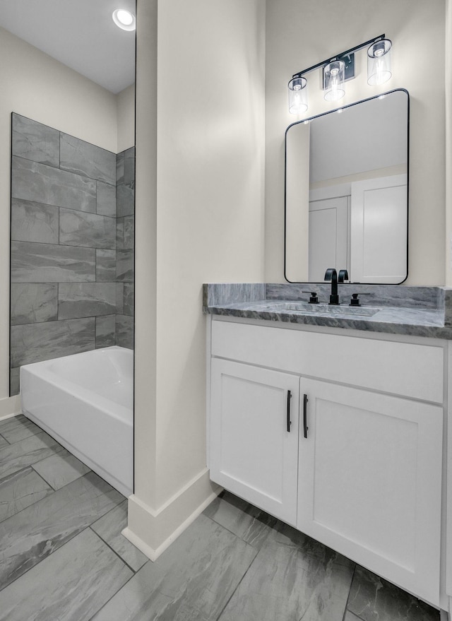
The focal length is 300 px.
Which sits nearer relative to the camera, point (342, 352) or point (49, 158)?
point (342, 352)

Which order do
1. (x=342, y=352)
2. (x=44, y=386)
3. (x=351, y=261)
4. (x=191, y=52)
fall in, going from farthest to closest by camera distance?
(x=44, y=386), (x=351, y=261), (x=191, y=52), (x=342, y=352)

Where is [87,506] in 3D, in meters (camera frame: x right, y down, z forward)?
(-0.62, 0.88, 1.35)

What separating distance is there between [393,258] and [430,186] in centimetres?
33

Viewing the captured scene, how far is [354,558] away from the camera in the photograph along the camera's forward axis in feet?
3.19

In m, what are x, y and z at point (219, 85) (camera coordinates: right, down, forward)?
(-0.03, -1.03, 1.38)

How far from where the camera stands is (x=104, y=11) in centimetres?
194

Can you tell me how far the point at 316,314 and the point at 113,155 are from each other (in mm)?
2595

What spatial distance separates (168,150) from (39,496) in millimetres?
1622

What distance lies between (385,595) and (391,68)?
6.86 feet

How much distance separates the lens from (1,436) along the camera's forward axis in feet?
6.34

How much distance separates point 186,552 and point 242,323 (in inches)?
34.5

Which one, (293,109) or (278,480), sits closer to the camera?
(278,480)

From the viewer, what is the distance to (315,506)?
1052 millimetres

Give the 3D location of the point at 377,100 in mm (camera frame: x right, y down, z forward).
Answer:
(714, -988, 1425)

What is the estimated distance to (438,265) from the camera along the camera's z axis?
132 centimetres

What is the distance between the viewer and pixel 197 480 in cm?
131

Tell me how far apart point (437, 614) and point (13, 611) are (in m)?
1.28

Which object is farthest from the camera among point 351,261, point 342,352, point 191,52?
point 351,261

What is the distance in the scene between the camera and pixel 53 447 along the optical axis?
5.95ft

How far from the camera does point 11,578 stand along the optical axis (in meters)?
1.01

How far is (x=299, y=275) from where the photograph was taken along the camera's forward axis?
5.56 feet
